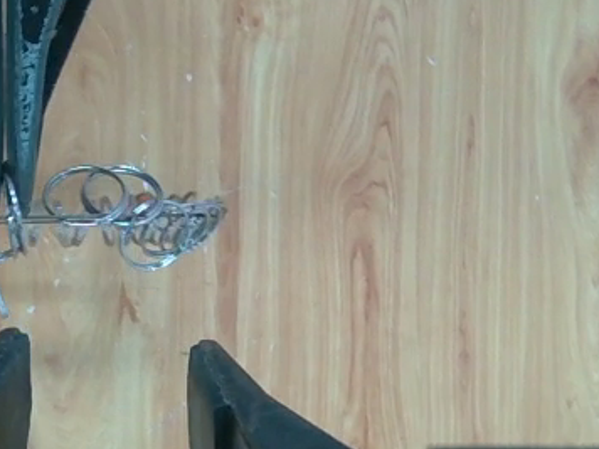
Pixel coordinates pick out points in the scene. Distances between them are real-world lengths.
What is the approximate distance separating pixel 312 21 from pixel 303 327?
196mm

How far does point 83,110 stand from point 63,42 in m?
0.233

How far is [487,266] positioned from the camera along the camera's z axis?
538 mm

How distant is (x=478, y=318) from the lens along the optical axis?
1.743 ft

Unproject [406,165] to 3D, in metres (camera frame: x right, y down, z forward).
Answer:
(0.068, -0.038, 0.511)

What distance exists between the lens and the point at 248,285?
1.480ft

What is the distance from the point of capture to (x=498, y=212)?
21.44 inches

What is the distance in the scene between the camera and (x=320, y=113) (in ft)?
1.583

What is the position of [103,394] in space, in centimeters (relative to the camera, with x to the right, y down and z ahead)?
(-11.3, 9.9, 40.3)

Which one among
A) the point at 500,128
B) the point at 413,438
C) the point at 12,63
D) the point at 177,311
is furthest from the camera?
the point at 500,128

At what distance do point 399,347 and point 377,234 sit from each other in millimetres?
76

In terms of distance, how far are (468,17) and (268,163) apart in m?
0.187

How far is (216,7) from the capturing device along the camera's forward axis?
0.452 m

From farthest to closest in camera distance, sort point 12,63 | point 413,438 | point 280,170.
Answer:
point 413,438 > point 280,170 > point 12,63

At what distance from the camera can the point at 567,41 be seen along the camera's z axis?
22.95 inches

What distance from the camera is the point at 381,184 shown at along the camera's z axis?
50.1 cm

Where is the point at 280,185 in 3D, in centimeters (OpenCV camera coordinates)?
(-1.4, -2.4, 46.5)

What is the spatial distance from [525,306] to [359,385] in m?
0.143

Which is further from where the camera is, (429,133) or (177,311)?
(429,133)

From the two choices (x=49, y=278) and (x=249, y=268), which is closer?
(x=49, y=278)

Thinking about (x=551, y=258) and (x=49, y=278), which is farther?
(x=551, y=258)

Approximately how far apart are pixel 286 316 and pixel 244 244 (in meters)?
0.054

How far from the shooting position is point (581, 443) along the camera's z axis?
568 millimetres
